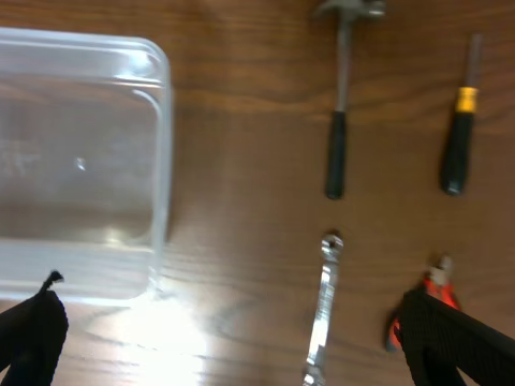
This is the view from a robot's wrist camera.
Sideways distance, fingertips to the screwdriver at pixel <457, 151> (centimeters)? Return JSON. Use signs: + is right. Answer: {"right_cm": 20.9}
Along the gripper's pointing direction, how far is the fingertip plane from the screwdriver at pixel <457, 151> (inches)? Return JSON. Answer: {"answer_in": 9.2}
